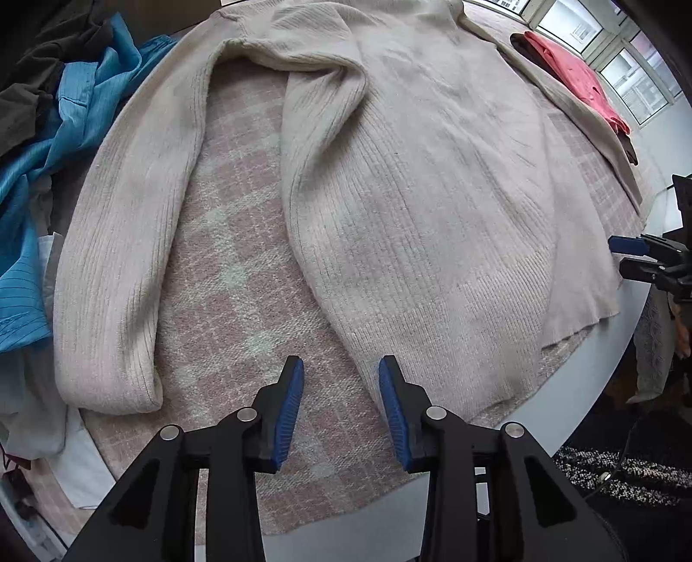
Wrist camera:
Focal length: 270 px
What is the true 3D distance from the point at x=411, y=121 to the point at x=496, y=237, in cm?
It comes to 8.3 cm.

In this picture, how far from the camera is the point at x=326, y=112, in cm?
I'd estimate 12.0 cm.

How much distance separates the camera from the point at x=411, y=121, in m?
I'd estimate 0.131 m.

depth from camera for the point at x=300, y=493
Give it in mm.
Roughly 106 mm from the viewpoint.

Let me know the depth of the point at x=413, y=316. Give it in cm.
Roughly 11.4 cm from the viewpoint.

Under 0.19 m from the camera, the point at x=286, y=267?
yep

